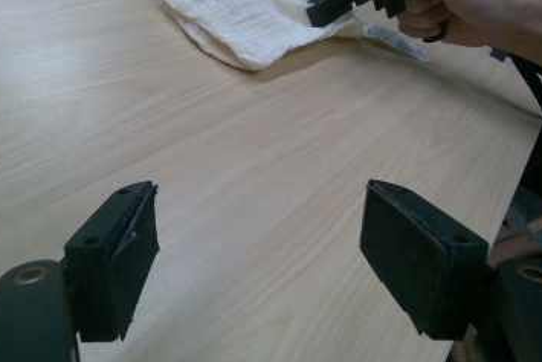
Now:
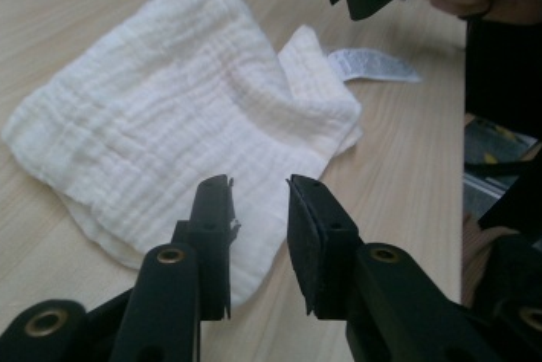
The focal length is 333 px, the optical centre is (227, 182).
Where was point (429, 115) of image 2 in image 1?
[504, 134]
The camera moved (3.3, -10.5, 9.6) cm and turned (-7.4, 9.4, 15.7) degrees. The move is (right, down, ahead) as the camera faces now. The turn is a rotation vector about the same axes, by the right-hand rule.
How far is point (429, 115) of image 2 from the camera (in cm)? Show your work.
Same point in image 1: (504, 134)
Lens distortion: small
Corrected for the turn = (504, 134) rotated by (7.4, -9.4, -15.7) degrees = (405, 35)
Shift in y = 35 - 115 = -80 px
Pixels from centre = 35 - 182 = -147 px
Depth = (focal length * move down - pixels from centre * move ahead) / shift = (333 * (-10.5) - (-147) * 9.6) / (-80) = (-3496.5 - (-1411.2)) / (-80) = -2085.3 / (-80) = 26.1 cm
